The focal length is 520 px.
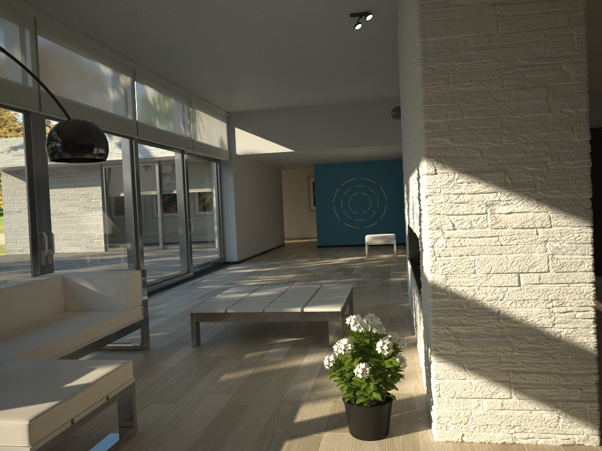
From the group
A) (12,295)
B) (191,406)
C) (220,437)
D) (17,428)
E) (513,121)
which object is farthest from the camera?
(12,295)

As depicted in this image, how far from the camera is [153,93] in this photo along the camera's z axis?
720cm

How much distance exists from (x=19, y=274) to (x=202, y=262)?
493 cm

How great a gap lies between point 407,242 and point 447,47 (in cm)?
342

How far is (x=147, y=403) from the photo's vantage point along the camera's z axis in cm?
301

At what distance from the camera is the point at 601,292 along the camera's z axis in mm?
5774

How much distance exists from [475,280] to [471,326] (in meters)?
0.21

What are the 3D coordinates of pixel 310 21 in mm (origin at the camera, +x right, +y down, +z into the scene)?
(102, -2088, 5508)

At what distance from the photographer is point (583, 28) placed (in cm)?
221

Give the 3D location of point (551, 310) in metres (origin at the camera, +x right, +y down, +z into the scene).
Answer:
(1.09, 0.40, 2.27)

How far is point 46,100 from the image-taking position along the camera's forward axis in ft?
16.2

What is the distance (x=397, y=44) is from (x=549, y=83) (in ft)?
14.7

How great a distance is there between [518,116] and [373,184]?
36.7ft

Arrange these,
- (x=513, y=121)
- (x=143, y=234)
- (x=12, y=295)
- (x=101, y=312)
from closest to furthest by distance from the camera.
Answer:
(x=513, y=121), (x=12, y=295), (x=101, y=312), (x=143, y=234)

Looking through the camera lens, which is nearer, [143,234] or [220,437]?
[220,437]

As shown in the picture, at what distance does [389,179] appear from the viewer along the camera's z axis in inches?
526

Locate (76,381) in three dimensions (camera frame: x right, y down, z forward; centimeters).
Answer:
(-99, 72, 230)

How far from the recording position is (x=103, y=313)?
3.86 metres

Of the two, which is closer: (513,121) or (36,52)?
(513,121)

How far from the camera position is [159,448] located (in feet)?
7.96

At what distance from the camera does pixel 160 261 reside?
755cm

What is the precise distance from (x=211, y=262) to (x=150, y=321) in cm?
459

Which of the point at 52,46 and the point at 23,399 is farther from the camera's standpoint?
the point at 52,46
